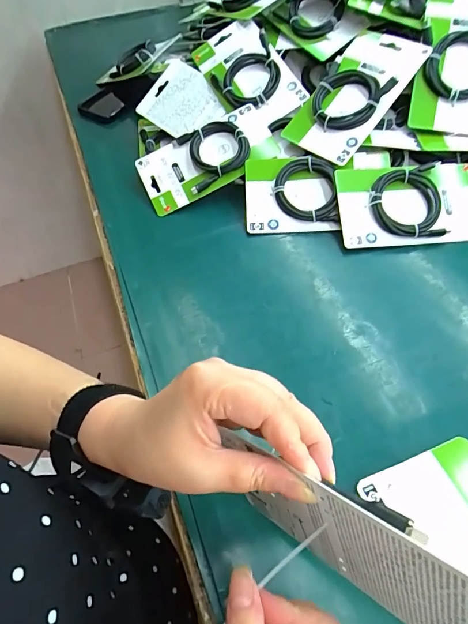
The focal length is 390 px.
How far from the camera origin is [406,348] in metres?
0.373

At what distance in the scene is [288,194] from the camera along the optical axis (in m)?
0.486

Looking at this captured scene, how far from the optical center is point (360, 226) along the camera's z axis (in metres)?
0.451

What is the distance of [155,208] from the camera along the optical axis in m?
0.506

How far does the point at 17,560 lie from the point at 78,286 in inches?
55.57

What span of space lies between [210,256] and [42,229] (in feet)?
3.644

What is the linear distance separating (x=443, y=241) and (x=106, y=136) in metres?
0.536

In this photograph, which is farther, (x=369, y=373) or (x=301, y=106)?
(x=301, y=106)

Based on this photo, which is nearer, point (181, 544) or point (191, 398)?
point (191, 398)

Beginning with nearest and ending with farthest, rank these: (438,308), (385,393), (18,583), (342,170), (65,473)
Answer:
(18,583) → (65,473) → (385,393) → (438,308) → (342,170)

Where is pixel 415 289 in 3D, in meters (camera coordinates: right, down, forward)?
(0.196, -0.024, 0.417)

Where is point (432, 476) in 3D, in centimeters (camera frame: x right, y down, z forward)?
(15.5, 12.8, 30.1)

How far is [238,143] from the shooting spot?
0.501 meters

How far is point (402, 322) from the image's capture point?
39.3cm

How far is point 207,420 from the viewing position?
20.1 cm

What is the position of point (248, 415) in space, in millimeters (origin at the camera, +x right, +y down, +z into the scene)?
(7, 52, 196)

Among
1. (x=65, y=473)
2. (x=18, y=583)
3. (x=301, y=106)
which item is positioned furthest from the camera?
(x=301, y=106)

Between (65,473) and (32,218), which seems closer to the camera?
(65,473)

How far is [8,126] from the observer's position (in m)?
1.089

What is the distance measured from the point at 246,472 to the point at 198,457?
26 mm

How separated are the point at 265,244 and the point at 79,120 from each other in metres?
0.417

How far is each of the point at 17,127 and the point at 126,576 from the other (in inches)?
47.23

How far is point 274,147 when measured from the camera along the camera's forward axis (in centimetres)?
51.0
